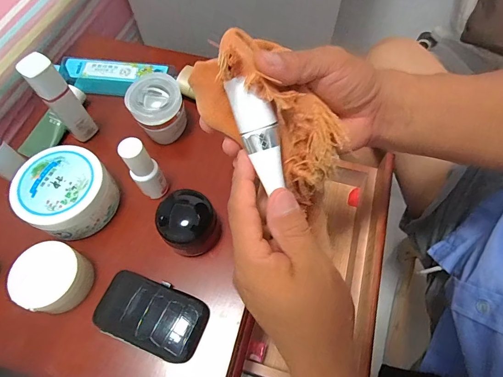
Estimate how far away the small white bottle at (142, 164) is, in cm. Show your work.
Opposite edges: (122, 140), (163, 196)
Real size ≈ 7.8 cm
Apparent size = √((163 − 122)² + (196 − 140)²) = 69 px
Focal length ≈ 330 px
Depth = focal length × real size / apparent size = 330 × 7.8 / 69 = 37.3 cm
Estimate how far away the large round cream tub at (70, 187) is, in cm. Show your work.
Opposite edges: (8, 194), (120, 194)
Real size ≈ 12.5 cm
Apparent size = 120 − 8 = 112 px
Depth = focal length × real size / apparent size = 330 × 12.5 / 112 = 36.8 cm
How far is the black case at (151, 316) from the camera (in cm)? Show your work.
Opposite edges: (104, 293), (200, 338)
Real size ≈ 10.8 cm
Apparent size = √((200 − 104)² + (338 − 293)²) = 106 px
Depth = focal length × real size / apparent size = 330 × 10.8 / 106 = 33.6 cm
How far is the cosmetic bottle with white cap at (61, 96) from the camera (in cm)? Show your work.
Opposite edges: (25, 56), (94, 135)
Real size ≈ 12.4 cm
Apparent size = √((94 − 25)² + (135 − 56)²) = 105 px
Depth = focal length × real size / apparent size = 330 × 12.4 / 105 = 39.0 cm
